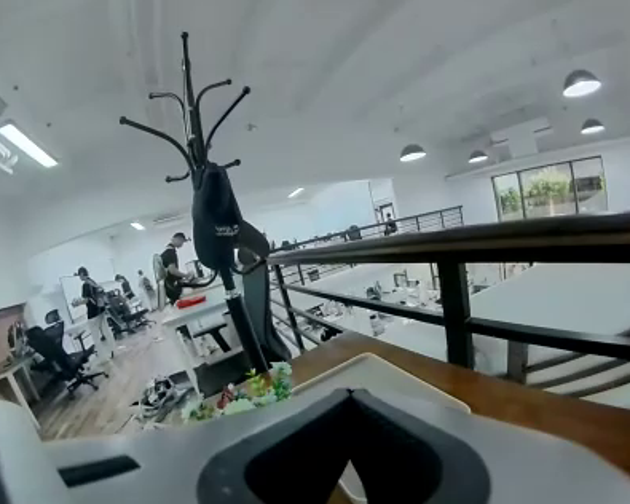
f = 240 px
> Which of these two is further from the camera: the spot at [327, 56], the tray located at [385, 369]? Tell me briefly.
The more distant is the spot at [327, 56].
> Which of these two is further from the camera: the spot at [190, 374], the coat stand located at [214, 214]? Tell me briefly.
The more distant is the spot at [190, 374].
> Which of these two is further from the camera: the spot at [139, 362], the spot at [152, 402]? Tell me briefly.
The more distant is the spot at [139, 362].
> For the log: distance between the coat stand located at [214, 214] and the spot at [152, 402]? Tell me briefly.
roughly 6.8 ft
